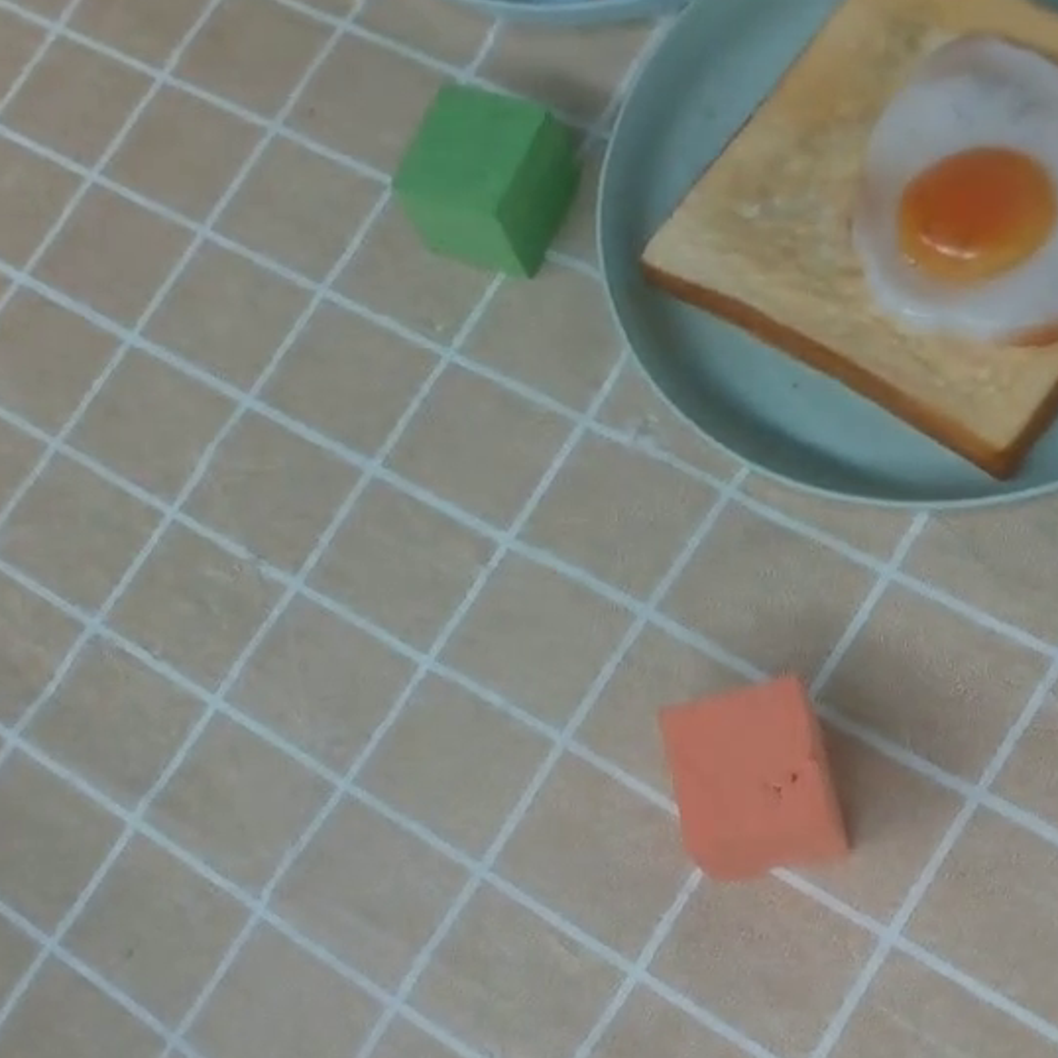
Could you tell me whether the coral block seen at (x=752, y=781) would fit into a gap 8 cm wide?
yes
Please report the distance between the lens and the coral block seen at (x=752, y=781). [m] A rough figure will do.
The camera is 0.41 m from the coral block seen at (x=752, y=781).
